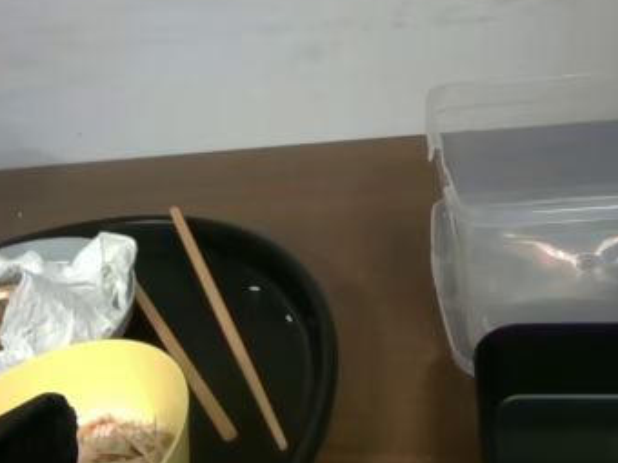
**Which direction and how far sideways to align the fingertips with the bowl at x=117, y=376, in cm?**
left 12.1 centimetres

**What's the forward offset of the bowl at x=117, y=376 from the fingertips along the tool axis, in cm?**
~16.6 centimetres

